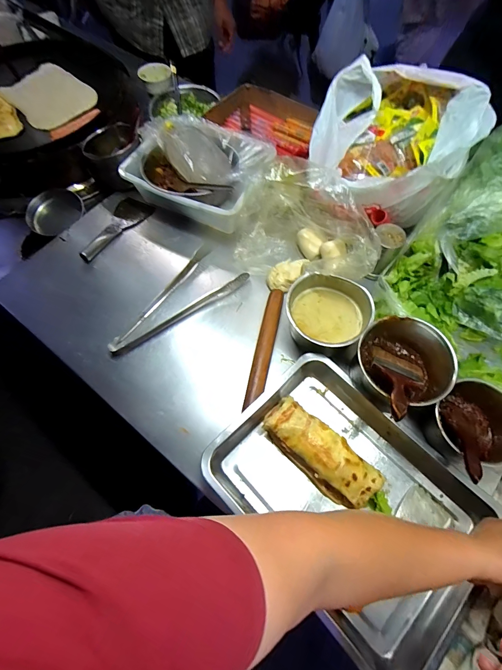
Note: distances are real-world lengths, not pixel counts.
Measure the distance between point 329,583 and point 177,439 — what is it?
1.223ft

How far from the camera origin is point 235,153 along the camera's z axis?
31.18 inches

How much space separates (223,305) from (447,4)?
155.4cm

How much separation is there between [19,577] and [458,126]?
83.0 cm

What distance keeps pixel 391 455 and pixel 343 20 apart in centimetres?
208.5

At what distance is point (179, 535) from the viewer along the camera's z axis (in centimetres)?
19.0

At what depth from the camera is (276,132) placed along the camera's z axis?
0.905 m

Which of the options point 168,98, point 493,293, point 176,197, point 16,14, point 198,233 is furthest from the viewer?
point 16,14

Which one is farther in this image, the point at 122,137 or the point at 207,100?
the point at 207,100

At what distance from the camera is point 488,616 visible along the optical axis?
1.333 feet

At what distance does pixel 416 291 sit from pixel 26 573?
718 millimetres

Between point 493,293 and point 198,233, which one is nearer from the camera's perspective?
point 493,293

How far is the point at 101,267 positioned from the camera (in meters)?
0.740

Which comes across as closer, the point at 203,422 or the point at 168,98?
the point at 203,422

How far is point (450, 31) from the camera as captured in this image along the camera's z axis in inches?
49.75

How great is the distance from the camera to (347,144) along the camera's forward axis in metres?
0.670

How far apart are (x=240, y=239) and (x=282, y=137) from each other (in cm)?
39.0

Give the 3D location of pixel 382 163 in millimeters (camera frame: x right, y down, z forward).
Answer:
(274, -357, 662)

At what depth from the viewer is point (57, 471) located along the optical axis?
1528 mm

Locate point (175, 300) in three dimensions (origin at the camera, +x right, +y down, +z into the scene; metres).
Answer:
(-0.162, -0.074, 0.685)

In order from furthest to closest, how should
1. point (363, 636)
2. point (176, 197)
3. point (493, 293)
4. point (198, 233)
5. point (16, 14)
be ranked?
point (16, 14), point (198, 233), point (176, 197), point (493, 293), point (363, 636)

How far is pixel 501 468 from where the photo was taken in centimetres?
52.9

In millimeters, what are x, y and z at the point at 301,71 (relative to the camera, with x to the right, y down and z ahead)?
(330, -1717, 2075)
